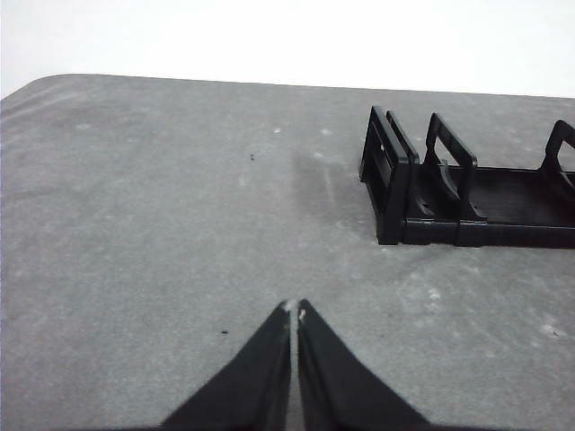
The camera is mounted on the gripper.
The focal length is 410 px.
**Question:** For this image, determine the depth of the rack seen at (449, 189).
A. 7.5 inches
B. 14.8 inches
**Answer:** B

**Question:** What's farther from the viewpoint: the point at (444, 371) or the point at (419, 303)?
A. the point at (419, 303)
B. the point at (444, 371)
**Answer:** A

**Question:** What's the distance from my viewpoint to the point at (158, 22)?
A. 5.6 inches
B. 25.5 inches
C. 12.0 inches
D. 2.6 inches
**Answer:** B

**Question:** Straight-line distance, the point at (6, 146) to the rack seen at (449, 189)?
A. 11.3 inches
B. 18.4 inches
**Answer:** B

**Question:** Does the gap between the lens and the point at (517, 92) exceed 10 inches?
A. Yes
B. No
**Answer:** A

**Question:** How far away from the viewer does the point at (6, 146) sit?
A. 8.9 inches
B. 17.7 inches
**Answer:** B

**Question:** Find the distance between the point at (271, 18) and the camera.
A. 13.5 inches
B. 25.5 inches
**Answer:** B

